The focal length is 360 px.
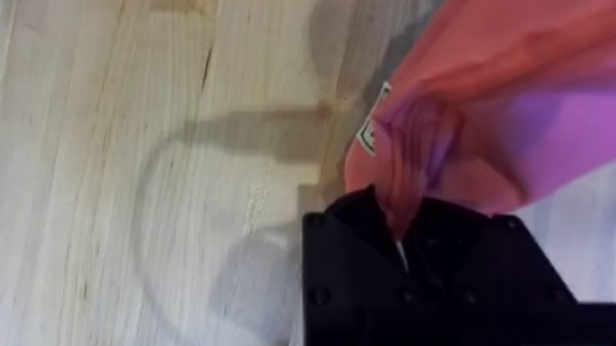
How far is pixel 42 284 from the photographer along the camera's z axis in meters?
0.246

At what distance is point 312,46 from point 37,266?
0.242 m

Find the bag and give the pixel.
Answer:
(504,113)

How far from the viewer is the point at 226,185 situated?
24.8 cm

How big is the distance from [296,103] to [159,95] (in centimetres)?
9.4

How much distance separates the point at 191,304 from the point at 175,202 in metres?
0.070

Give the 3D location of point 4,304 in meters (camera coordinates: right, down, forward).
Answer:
(-0.209, 0.091, 0.246)

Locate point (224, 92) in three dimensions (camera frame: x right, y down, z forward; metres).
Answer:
(-0.057, -0.055, 0.249)

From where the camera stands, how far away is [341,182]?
248 mm

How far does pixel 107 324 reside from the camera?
0.246 m

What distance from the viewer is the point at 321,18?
24.9cm

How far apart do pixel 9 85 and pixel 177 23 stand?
0.407ft

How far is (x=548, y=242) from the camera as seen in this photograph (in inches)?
9.82

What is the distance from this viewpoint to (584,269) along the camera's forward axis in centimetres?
24.9

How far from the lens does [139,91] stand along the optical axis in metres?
0.248
